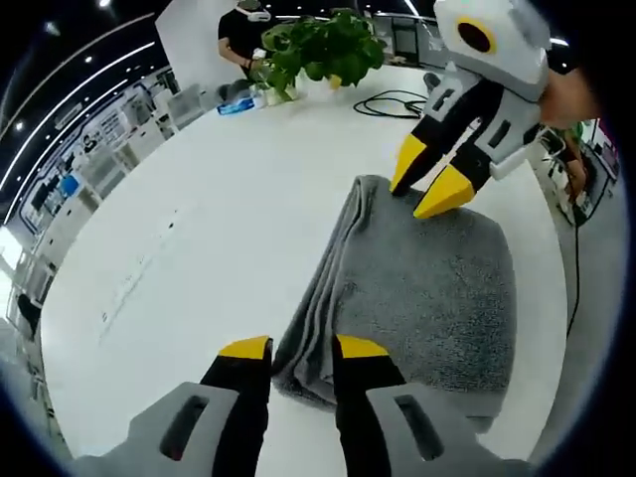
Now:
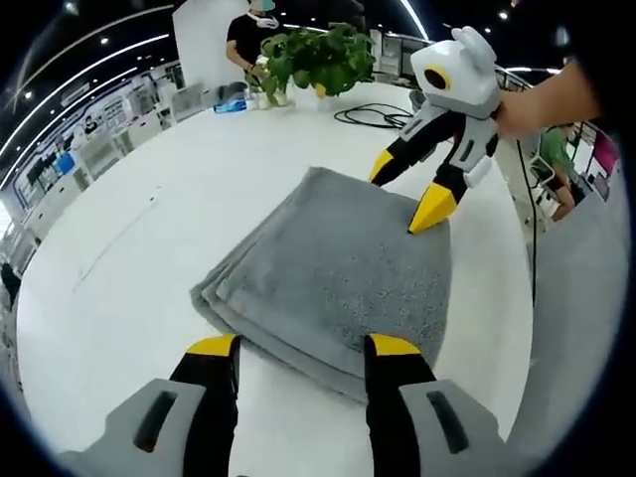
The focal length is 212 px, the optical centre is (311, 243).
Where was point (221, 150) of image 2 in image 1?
[238, 158]
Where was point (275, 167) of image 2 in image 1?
[309, 175]
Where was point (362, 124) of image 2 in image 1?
[382, 116]
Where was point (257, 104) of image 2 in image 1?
[266, 101]
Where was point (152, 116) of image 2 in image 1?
[151, 125]
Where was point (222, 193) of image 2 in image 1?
[253, 213]
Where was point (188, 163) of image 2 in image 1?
[203, 176]
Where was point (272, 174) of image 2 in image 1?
[308, 185]
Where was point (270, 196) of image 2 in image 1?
[314, 214]
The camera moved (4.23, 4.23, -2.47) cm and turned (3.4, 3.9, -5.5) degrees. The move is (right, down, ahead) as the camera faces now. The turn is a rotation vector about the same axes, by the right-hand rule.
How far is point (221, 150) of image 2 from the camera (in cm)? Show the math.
In image 1: (238, 158)
Lens distortion: too large to triangulate
Estimated depth ≈ 39.5 cm
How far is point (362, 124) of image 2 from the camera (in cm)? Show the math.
In image 1: (382, 116)
Lens distortion: too large to triangulate
Estimated depth ≈ 46.0 cm
